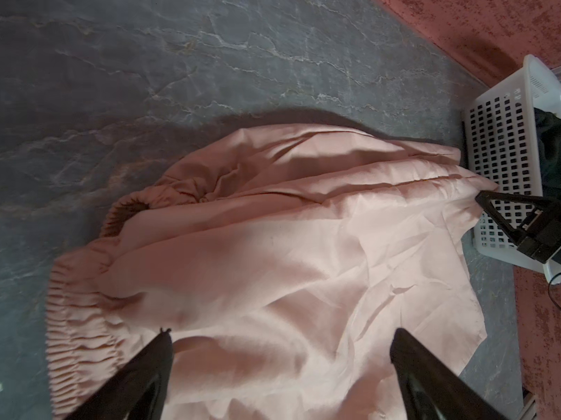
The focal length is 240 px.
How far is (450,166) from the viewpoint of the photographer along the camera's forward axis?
1.112 ft

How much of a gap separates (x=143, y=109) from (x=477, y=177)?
1.428 feet

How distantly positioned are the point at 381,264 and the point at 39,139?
324mm

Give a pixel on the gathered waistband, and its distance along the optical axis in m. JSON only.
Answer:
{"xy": [75, 319], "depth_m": 0.140}

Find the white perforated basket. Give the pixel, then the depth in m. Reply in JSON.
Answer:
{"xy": [494, 145], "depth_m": 0.415}

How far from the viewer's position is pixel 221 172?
0.671ft

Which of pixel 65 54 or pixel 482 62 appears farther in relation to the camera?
pixel 482 62

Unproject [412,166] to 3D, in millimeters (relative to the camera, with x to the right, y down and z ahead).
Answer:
(161, -50, 287)

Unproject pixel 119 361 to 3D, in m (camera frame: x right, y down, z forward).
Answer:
(-0.097, 0.085, 0.144)

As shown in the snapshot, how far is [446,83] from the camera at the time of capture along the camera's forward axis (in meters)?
0.448

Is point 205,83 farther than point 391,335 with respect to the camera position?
No

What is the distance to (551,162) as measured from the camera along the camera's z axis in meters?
0.422

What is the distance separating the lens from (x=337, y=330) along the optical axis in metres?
0.211

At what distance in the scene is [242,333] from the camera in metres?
0.174

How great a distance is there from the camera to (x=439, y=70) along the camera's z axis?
0.439 metres

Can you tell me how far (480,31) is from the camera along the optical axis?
44.1 cm

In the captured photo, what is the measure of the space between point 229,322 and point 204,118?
0.512 feet

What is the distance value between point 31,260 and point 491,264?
712 mm

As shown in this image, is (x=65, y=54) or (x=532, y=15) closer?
(x=65, y=54)
